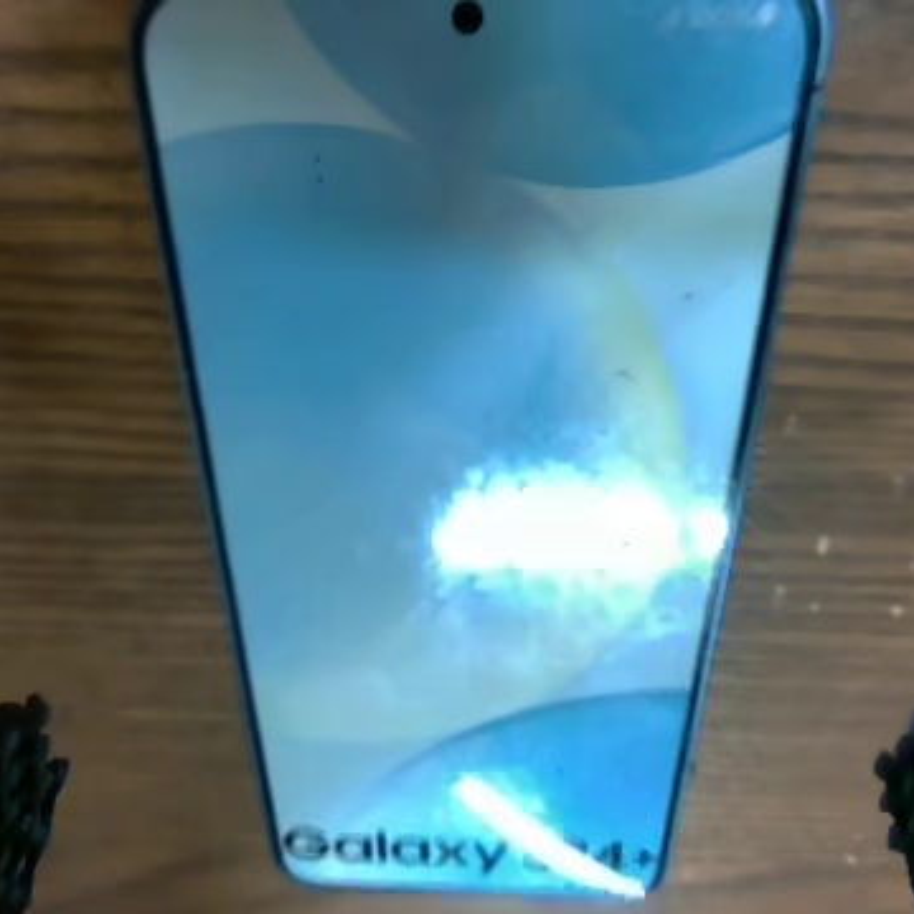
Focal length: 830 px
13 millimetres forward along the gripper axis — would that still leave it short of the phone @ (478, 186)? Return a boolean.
True
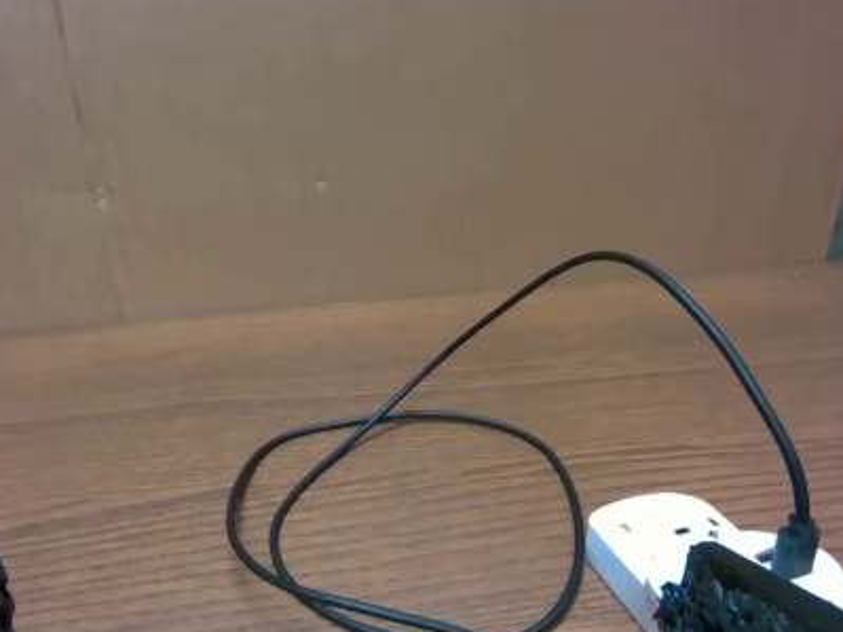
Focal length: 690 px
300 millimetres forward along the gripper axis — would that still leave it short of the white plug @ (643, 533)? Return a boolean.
False
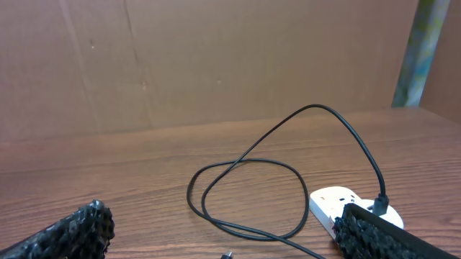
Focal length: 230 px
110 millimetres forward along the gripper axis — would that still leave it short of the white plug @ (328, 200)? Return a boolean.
True
